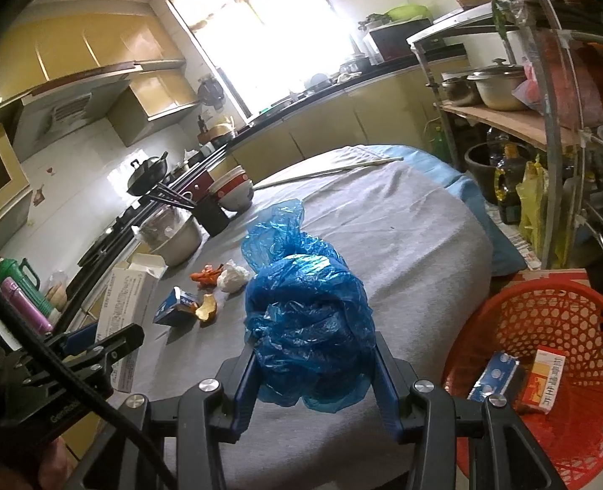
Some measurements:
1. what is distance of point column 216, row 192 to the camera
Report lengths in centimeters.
67.4 cm
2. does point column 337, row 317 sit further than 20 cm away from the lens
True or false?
false
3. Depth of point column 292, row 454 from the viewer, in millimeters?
163 mm
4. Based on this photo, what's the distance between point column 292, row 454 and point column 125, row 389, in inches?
5.8 in
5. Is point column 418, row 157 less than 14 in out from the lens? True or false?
false
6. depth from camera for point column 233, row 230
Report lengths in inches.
25.4 in
